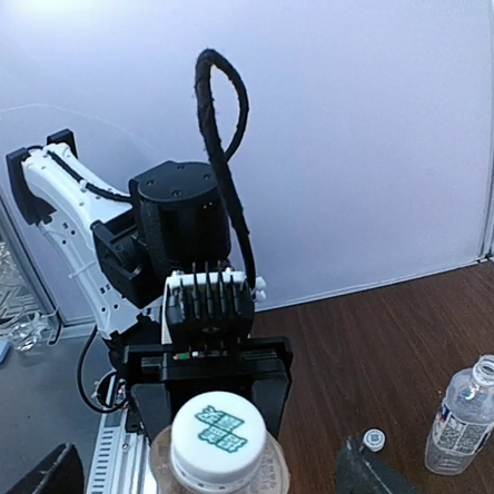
<question>If a depth cutoff kept only the closer of the white cap at (x=218, y=434) and the bottle at (x=468, y=414), would the white cap at (x=218, y=434) be cut out?</question>
<answer>no</answer>
<question>If a robot mixed up left and right and fetched what it thought was the left one of the bottle at (x=468, y=414) and the white cap at (x=218, y=434) in this image, which would it bring, the bottle at (x=468, y=414) or the white cap at (x=218, y=434)?</question>
<answer>the bottle</answer>
<question>If the gripper is at the image centre, which way, right or left, must it move in the image to get away from the bottle at (x=468, y=414)?</question>
<answer>left</answer>
<question>If the camera were focused on the white cap at (x=218, y=434), would switching to the bottle at (x=468, y=414) mean focusing farther away?</question>
<answer>yes</answer>
